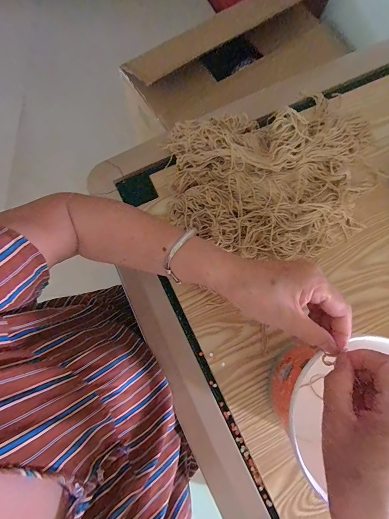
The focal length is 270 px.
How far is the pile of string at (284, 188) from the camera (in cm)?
41.5
